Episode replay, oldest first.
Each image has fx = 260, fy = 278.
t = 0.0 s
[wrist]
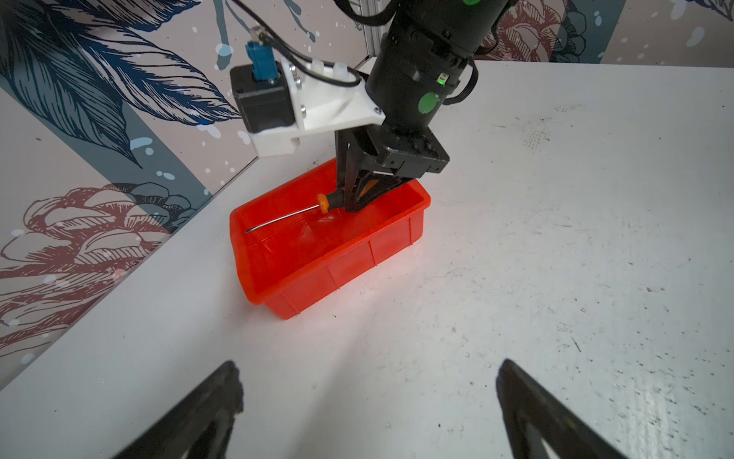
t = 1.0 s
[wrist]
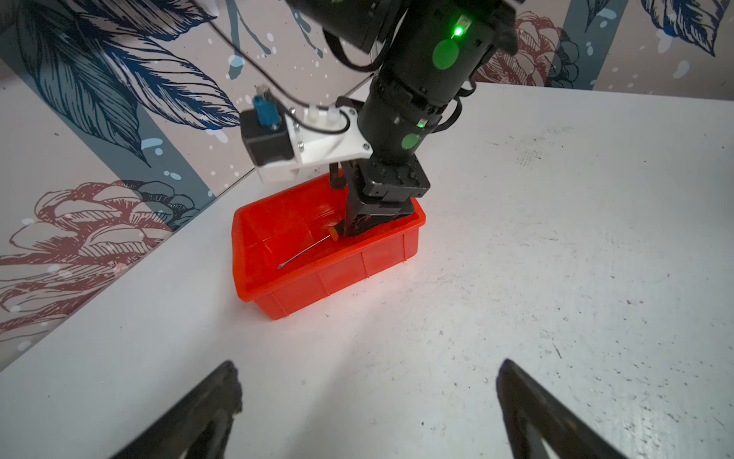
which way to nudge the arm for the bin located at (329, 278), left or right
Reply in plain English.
The answer is left.
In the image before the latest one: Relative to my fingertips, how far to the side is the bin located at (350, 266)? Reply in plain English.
Close to 1.3 cm left.
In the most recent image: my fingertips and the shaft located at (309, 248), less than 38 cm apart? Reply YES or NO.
YES
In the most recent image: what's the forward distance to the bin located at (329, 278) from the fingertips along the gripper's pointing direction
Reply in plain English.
Looks like 16.0 cm.
